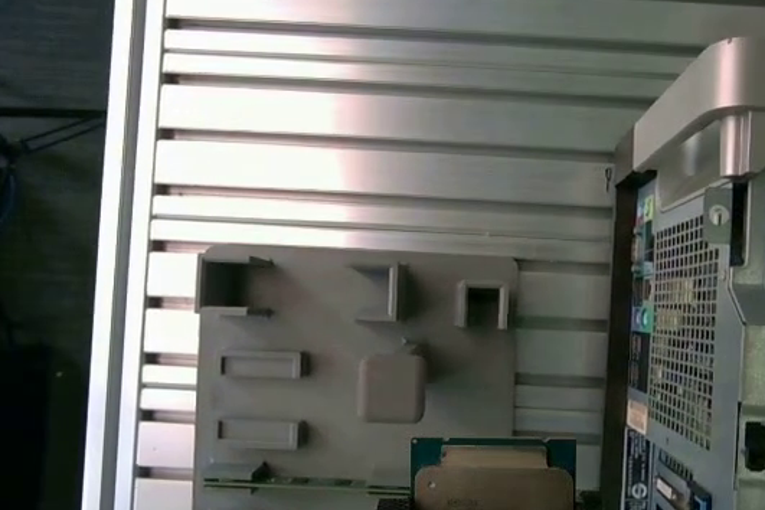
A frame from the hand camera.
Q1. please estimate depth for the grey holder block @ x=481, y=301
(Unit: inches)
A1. Around 15.1 inches.

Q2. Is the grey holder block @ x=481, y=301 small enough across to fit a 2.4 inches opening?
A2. Yes.

